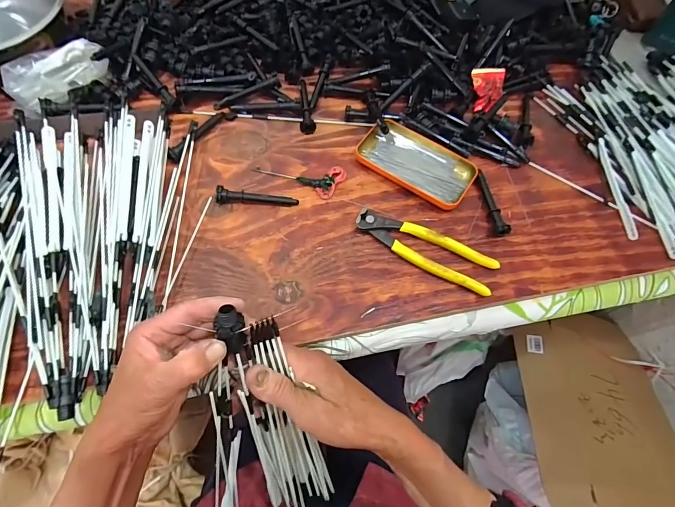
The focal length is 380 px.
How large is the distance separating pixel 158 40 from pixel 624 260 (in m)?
0.68

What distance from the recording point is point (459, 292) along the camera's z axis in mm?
421

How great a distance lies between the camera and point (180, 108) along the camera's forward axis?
51.6 cm

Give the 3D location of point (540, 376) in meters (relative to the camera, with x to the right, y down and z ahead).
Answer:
(0.431, 0.261, 0.802)

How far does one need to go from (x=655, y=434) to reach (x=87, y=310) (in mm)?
1044

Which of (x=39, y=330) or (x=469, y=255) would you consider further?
(x=469, y=255)

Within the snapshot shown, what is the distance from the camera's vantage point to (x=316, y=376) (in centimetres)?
30.7

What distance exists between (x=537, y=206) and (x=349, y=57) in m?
0.33

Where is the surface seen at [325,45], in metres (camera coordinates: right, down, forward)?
(-0.018, -0.307, 0.558)

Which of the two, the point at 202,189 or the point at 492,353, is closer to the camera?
the point at 202,189

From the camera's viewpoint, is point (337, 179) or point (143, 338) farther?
point (337, 179)

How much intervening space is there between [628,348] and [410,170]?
0.86 metres

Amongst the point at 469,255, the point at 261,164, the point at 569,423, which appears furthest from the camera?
the point at 569,423

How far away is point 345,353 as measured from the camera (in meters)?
0.41

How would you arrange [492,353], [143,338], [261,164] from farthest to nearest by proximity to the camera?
1. [492,353]
2. [261,164]
3. [143,338]

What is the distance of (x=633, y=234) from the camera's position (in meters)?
0.46

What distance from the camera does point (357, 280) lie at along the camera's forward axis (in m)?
0.42

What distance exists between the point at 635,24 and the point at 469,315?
653mm

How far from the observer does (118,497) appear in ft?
0.96

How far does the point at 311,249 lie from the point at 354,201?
0.09m

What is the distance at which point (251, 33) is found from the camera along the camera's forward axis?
0.55 metres

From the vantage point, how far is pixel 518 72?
0.57 metres

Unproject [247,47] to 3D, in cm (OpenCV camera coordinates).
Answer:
(-13.2, -30.2, 55.6)
